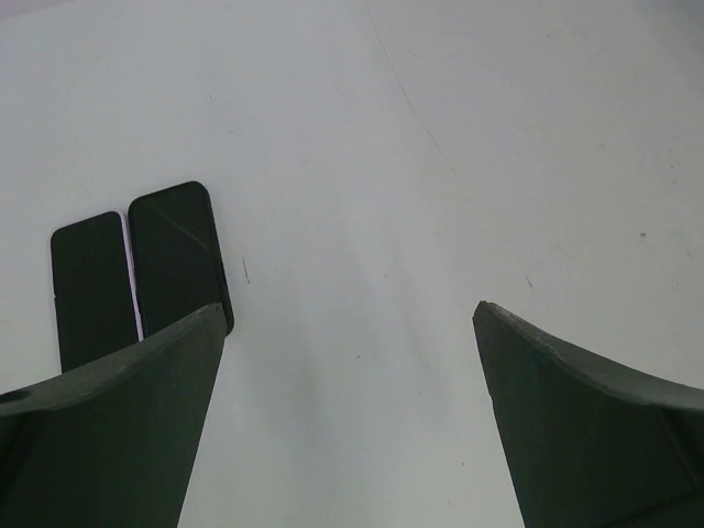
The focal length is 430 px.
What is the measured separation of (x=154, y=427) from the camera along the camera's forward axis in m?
0.099

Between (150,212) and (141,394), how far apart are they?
0.342m

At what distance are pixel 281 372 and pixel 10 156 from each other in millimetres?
372

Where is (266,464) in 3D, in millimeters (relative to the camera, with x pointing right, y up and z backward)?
(-68, -150, -326)

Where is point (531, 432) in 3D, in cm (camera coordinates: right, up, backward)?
(4.3, -4.1, -10.5)

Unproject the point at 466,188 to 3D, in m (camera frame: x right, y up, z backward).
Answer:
(0.100, 0.071, -0.387)

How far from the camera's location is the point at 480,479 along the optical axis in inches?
12.21

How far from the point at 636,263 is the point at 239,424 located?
13.69 inches

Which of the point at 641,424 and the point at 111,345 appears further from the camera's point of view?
the point at 111,345

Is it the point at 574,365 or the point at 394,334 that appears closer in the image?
the point at 574,365

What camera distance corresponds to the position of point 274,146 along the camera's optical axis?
419mm

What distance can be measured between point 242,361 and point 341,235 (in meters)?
0.136

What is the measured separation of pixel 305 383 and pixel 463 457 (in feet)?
0.433

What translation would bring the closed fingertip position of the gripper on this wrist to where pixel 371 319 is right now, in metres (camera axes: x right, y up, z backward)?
(0.015, -0.025, -0.206)

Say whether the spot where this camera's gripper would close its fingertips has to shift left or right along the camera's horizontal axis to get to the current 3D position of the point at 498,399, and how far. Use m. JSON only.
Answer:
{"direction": "right", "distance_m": 0.045}

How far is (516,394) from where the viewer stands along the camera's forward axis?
0.115 metres

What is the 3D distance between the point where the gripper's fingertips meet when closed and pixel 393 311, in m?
0.210

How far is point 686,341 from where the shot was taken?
0.328 meters

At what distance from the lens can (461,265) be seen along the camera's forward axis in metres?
0.364

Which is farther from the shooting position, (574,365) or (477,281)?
(477,281)

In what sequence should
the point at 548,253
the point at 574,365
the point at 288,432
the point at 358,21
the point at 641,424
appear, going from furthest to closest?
1. the point at 358,21
2. the point at 548,253
3. the point at 288,432
4. the point at 574,365
5. the point at 641,424

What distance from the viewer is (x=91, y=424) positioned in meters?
0.075

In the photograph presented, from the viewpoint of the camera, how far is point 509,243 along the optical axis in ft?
1.202

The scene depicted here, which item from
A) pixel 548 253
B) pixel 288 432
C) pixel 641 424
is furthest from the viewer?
pixel 548 253

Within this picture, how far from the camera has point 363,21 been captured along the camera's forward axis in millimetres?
463

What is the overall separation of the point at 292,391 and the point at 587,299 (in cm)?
24.9

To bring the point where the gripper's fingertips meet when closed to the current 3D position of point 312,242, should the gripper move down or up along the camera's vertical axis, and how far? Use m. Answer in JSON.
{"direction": "up", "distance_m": 0.040}
